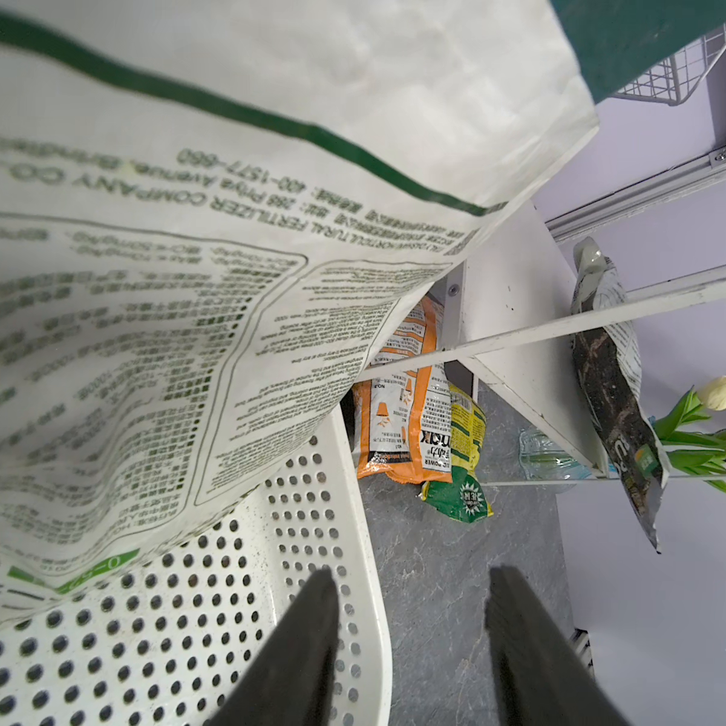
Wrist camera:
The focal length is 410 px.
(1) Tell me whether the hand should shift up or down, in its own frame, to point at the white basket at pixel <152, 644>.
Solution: down
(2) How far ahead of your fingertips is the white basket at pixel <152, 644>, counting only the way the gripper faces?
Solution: around 0.075 metres
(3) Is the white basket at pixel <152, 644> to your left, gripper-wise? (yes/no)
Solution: yes
